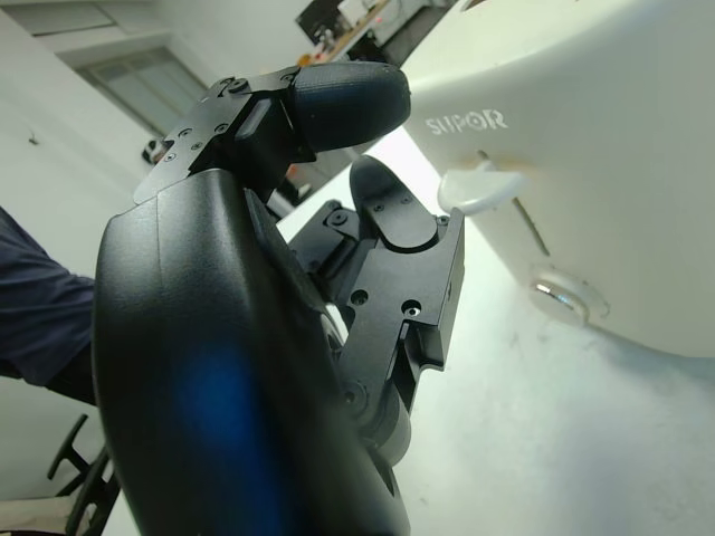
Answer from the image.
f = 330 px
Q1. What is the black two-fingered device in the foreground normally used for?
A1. It is used for gripping and holding objects.

Q2. Tell me the distance between the lever located at x=484, y=185 and pixel x=569, y=409.
A2. 132 mm.

Q3. depth of pixel x=475, y=428 relative to pixel x=569, y=409, how much more
A3. 28 mm.

Q4. From where the camera is, is pixel x=618, y=461 the more distant one compared to pixel x=640, y=35?
A4. Yes.

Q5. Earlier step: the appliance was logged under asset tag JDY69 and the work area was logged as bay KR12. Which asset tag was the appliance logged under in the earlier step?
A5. The appliance was logged under asset tag JDY69.

Q6. Work out how far the lever located at x=484, y=185 is from the camera's viewpoint.
A6. 118 mm.

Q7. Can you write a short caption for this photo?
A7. A black robotic gripper reaches toward the lever of a white appliance on a pale surface.

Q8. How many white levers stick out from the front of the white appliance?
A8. There is one white lever on the front of the appliance.

